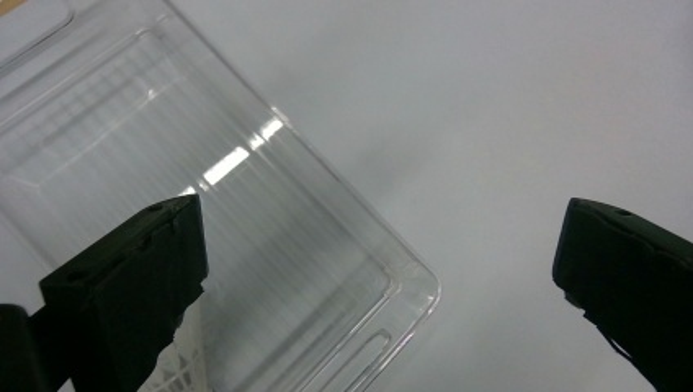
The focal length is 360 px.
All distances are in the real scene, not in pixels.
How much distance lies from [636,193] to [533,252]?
9.8cm

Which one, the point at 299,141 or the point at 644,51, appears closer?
the point at 299,141

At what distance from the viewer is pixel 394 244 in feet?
0.783

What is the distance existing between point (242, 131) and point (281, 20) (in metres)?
0.090

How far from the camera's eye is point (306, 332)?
0.729ft

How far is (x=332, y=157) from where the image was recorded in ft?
0.804

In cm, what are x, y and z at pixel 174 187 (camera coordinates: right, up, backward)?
(-11.2, 0.6, -23.0)

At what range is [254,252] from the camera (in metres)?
0.228

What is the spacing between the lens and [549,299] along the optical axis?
243 mm

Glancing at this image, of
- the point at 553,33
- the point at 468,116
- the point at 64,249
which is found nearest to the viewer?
the point at 64,249

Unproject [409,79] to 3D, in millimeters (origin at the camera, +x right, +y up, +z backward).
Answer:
(46, 87, -262)

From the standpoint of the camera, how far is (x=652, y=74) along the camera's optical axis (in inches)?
11.27

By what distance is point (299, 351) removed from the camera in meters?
0.220

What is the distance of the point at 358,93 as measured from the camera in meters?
0.256

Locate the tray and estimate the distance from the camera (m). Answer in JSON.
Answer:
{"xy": [245, 245], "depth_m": 0.228}

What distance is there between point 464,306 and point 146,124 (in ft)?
0.802

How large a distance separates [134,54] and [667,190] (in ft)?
1.318

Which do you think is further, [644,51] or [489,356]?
[644,51]
